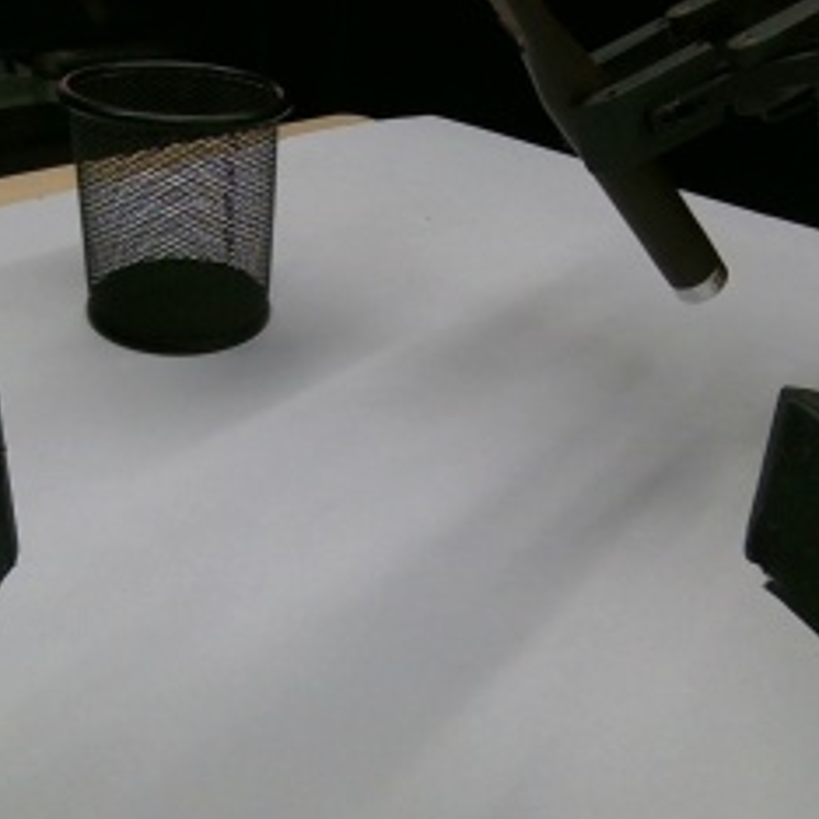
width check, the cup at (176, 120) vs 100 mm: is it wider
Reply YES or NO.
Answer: NO
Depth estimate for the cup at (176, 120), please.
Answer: I'd estimate 26.5 cm.
